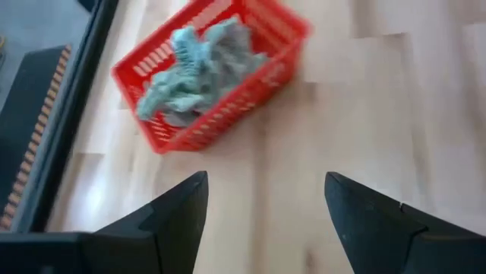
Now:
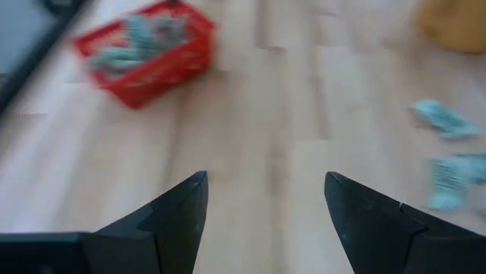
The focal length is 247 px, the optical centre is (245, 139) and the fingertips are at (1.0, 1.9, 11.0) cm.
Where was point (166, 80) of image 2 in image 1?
[238, 110]
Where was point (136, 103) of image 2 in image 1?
[202, 145]
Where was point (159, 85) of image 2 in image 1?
[229, 120]
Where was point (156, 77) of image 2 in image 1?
[225, 113]
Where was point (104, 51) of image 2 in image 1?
[153, 85]
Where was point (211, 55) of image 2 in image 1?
[297, 64]
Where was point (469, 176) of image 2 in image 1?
out of view
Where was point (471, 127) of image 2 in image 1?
out of view
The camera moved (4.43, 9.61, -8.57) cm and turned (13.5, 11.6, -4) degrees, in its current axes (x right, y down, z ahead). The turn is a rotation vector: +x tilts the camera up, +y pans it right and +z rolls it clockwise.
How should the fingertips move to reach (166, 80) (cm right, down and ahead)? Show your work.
In image 1: (238, 110)
Lens distortion: small
With the camera's turn undone = (238, 110) rotated by (-13.5, -11.6, 4) degrees = (187, 166)
Shift in y = 166 - 80 = 86 px
Pixels from centre = 166 - 139 = 27 px
Depth = (focal length × move down - pixels from centre × move ahead) / shift = (247 × 9.61 - 27 × (-8.57)) / 86 = (2373.67 - (-231.39)) / 86 = 2605.06 / 86 = 30.3 cm
Right of the camera = (x - centre x) × depth / focal length = (166 - 245) × 30.3 / 247 = -9.7 cm
Down from the camera = (y - centre y) × depth / focal length = (80 - 139) × 30.3 / 247 = -7.2 cm
Offset = (right, down, depth) - fingertips = (-9.7, -7.2, 30.3) - (1.0, 1.9, 11.0) = (-10.7, -9.1, 19.3) cm
Between the fingers? no
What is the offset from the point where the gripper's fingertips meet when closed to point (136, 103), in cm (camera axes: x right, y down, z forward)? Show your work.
In image 1: (202, 145)
Lens distortion: small
With the camera's turn undone = (202, 145) rotated by (-13.5, -11.6, 4) degrees = (143, 202)
Shift in y = 202 - 103 = 99 px
Pixels from centre = 202 - 139 = 63 px
Depth = (focal length × move down - pixels from centre × move ahead) / shift = (247 × 9.61 - 63 × (-8.57)) / 99 = (2373.67 - (-539.91)) / 99 = 2913.58 / 99 = 29.4 cm
Right of the camera = (x - centre x) × depth / focal length = (136 - 245) × 29.4 / 247 = -13.0 cm
Down from the camera = (y - centre y) × depth / focal length = (103 - 139) × 29.4 / 247 = -4.3 cm
Offset = (right, down, depth) - fingertips = (-13.0, -4.3, 29.4) - (1.0, 1.9, 11.0) = (-14.0, -6.2, 18.4) cm
Between the fingers? no
